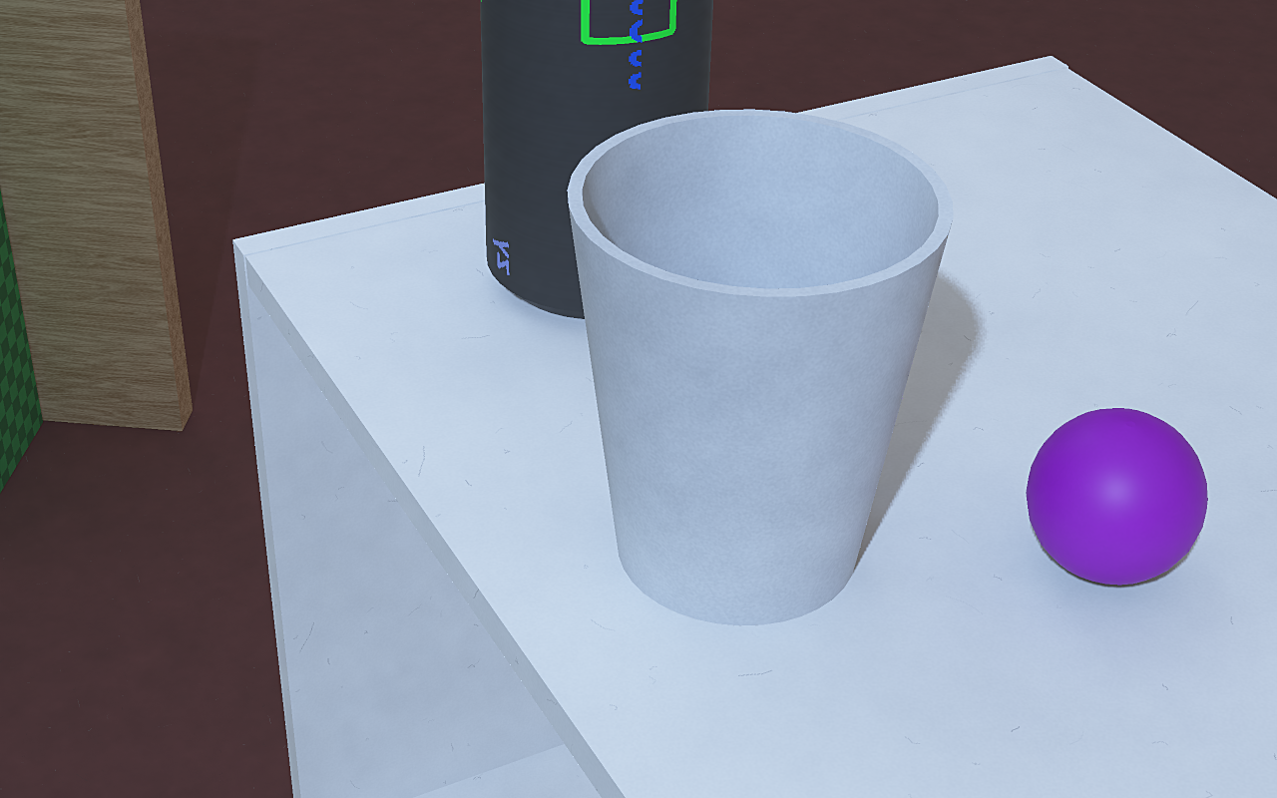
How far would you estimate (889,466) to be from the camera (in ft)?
1.59

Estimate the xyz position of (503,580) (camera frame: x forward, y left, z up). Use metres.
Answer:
(0.445, 0.031, -0.041)

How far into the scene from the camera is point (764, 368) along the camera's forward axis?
0.38m

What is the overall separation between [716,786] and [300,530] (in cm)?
26.1

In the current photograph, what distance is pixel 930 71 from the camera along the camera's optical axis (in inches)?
154.89

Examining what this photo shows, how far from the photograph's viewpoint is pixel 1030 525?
46.6 cm

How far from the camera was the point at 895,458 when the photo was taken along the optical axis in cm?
48.7

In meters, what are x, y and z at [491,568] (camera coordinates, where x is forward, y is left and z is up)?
(0.449, 0.034, -0.039)

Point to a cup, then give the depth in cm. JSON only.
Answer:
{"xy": [749, 374], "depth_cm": 38.5}

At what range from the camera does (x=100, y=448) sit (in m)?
2.83

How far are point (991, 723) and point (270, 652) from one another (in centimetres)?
215.4

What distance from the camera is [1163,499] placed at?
0.42 meters

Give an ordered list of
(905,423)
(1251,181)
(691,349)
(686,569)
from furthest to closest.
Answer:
(1251,181) → (905,423) → (686,569) → (691,349)

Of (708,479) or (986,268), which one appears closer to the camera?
(708,479)

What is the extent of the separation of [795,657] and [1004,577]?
0.06m

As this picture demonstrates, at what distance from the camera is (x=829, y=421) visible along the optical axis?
397 mm

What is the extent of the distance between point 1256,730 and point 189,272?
2.97 meters

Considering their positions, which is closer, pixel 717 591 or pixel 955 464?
pixel 717 591
